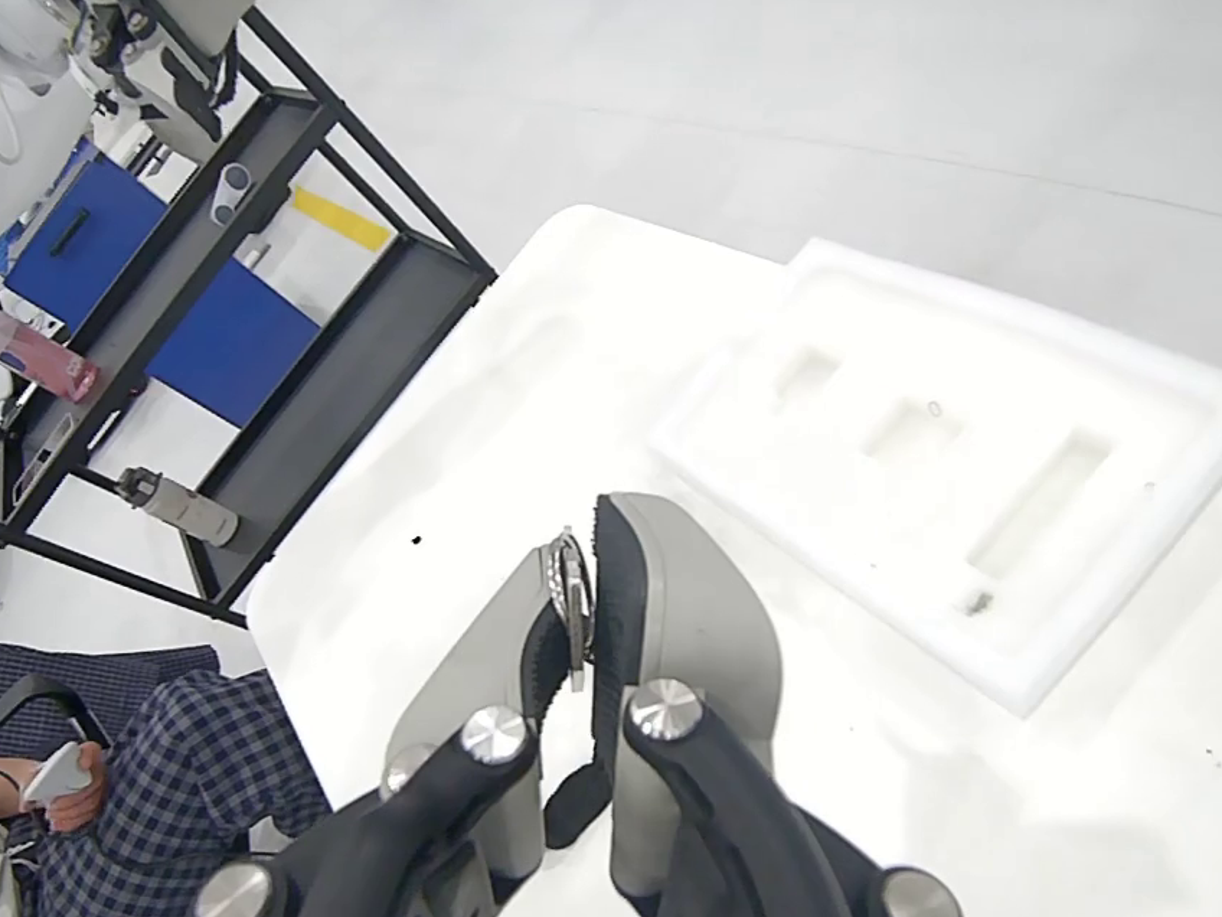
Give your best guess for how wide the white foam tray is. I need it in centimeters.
about 21.0 centimetres
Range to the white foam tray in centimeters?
about 39.5 centimetres
